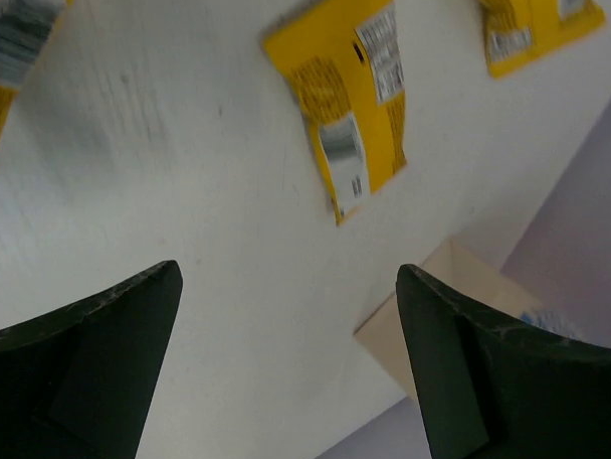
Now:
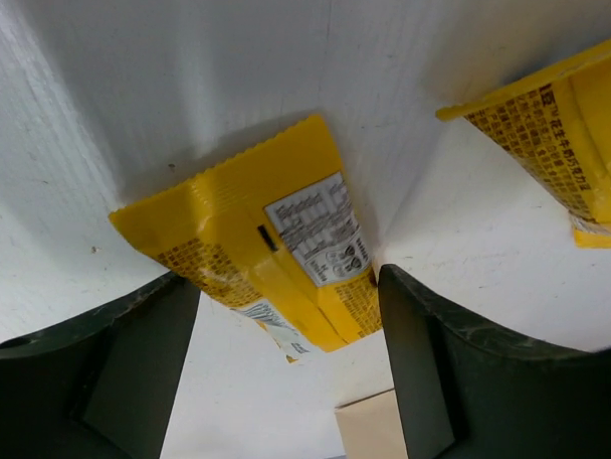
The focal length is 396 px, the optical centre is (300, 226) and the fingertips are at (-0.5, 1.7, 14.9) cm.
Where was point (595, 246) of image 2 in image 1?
[505, 72]
